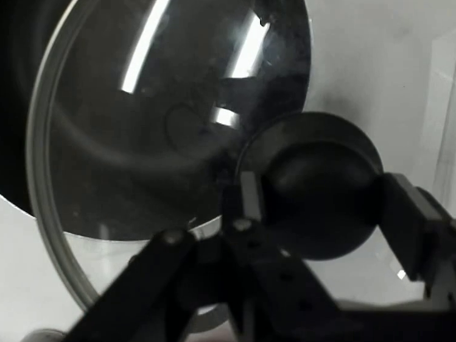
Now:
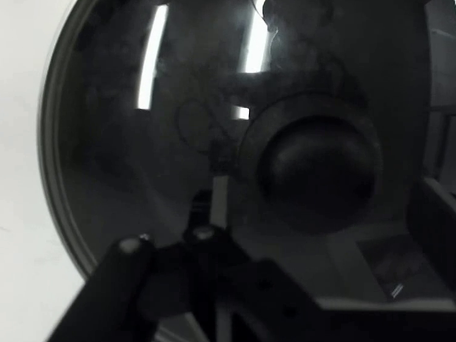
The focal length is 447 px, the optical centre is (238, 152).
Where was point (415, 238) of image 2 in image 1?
on the gripper
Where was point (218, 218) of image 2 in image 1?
on the gripper
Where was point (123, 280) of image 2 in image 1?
on the gripper
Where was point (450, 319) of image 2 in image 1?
on the gripper
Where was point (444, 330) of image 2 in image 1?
on the gripper
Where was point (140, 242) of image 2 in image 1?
on the gripper
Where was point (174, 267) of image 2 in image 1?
on the gripper
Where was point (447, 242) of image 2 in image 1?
on the gripper
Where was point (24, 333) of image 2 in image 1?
out of view
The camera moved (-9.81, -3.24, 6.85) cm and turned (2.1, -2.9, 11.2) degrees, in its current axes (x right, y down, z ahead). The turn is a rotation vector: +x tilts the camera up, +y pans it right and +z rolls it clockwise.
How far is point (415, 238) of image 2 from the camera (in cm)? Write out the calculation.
Same point in image 1: it moves with the camera, so can't triangulate
Depth ≈ 16.4 cm
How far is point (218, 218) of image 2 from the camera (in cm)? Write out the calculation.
Same point in image 1: it moves with the camera, so can't triangulate
Depth ≈ 13.0 cm
